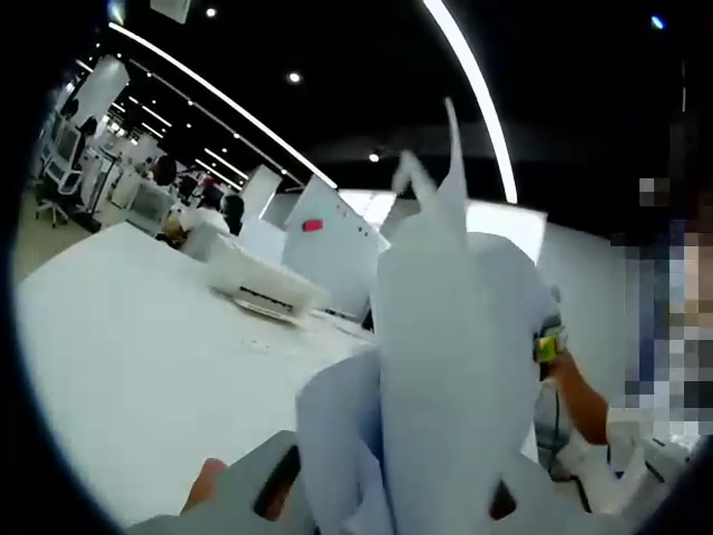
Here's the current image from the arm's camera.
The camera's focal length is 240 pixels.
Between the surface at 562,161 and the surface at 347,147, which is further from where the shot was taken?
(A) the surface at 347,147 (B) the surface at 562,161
A
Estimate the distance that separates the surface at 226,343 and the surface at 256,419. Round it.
0.2 m
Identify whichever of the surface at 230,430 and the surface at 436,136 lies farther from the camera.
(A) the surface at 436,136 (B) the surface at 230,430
A
